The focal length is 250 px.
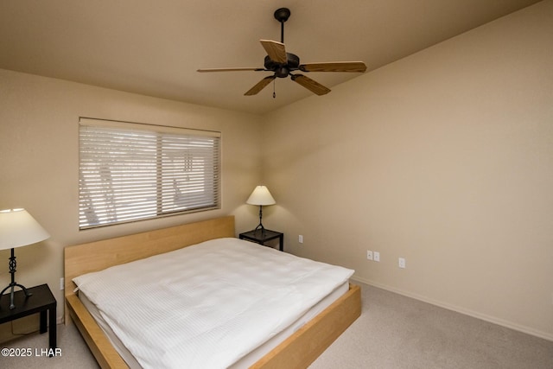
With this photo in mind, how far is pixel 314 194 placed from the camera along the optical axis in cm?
381

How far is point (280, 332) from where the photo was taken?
1.66m

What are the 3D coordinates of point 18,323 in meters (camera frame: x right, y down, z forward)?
(-2.35, 1.27, 2.28)

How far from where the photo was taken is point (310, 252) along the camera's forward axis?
3912 millimetres

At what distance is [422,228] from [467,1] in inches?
84.6

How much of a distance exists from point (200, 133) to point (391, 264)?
3116 mm

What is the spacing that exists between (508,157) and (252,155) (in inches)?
131

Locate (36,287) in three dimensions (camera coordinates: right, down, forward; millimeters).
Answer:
(-2207, 946, 2297)

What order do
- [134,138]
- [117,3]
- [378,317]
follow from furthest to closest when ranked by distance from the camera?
[134,138] → [378,317] → [117,3]

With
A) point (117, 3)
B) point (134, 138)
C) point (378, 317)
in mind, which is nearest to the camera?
point (117, 3)

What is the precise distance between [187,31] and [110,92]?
53.8 inches

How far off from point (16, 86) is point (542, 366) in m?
4.88

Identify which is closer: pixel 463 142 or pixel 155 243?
pixel 463 142

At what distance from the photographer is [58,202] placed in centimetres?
247

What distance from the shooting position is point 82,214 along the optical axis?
265 centimetres

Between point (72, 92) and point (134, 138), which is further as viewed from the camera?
point (134, 138)

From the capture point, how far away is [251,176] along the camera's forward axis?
14.4 ft

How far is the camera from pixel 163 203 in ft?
10.8

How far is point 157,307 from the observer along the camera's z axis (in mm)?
1780

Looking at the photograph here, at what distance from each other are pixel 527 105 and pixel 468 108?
419 millimetres

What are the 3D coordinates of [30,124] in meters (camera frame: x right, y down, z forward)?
(-2.28, -0.56, 2.31)

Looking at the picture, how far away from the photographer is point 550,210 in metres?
2.13

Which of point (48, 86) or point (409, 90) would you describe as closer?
point (48, 86)
